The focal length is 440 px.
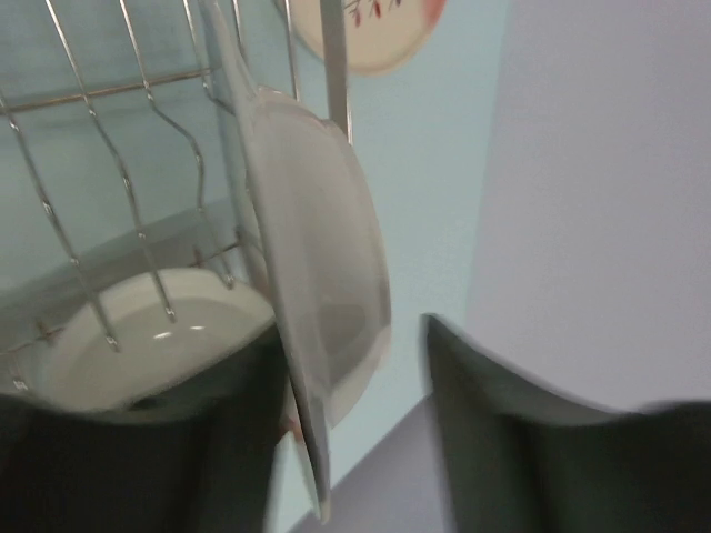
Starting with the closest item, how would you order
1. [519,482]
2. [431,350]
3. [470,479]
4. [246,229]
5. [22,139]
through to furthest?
[519,482], [470,479], [431,350], [22,139], [246,229]

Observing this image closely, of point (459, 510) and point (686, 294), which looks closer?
point (459, 510)

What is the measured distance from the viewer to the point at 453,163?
1.673 feet

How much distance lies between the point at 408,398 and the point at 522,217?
0.31 metres

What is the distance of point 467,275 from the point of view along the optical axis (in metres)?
0.66

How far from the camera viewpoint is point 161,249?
0.28 m

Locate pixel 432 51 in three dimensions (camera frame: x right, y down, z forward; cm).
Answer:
(6.8, -20.6, 40.8)

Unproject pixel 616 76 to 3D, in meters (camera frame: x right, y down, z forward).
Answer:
(0.262, -0.199, 0.440)

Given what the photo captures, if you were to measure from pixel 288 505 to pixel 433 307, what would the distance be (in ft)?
1.03

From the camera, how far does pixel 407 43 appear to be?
0.37 meters

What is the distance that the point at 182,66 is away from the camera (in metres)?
0.25

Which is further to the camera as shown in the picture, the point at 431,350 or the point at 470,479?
the point at 431,350

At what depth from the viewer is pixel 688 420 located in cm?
3.4

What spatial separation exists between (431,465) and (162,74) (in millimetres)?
638

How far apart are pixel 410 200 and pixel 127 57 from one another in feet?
1.00

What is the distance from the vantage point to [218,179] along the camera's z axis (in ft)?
0.96

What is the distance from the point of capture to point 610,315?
1.813 ft

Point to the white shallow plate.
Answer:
(323, 268)
